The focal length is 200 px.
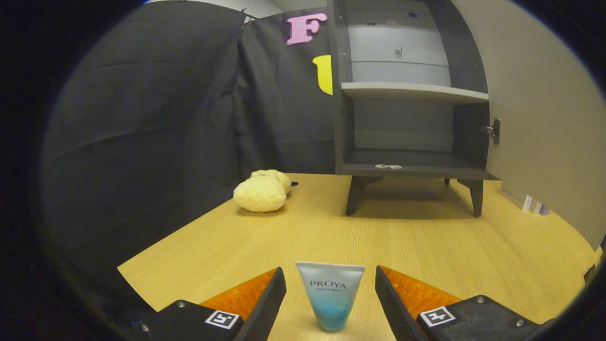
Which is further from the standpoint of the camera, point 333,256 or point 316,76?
point 316,76

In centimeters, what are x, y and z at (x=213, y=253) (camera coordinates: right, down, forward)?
(-18.5, 18.1, 32.3)

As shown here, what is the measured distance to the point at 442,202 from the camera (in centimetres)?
47.8

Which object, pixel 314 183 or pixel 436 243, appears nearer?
pixel 436 243

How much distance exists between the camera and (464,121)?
0.405 m

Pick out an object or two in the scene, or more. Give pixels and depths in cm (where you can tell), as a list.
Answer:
- wooden table (485,246): 23.9 cm
- small blue-and-white tube (330,295): 12.3 cm
- yellow plush toy (262,191): 49.6 cm
- dark knob (495,130): 24.7 cm
- black cloth wall (151,130)
- dark cabinet (406,87): 32.0 cm

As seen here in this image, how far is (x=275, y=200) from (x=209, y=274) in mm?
275

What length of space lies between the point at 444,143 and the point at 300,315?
0.671m

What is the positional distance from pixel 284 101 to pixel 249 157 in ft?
1.191

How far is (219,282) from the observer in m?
0.242

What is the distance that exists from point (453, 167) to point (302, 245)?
396mm

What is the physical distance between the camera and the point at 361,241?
0.347 metres

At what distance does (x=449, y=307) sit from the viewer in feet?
0.161

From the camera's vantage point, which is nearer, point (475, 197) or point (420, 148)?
point (475, 197)

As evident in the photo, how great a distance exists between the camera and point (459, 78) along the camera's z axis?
385mm

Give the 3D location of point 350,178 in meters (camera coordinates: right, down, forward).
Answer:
(0.184, 0.035, 0.749)

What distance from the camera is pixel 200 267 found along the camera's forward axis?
277 millimetres

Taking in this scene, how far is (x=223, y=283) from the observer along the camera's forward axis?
0.795 feet
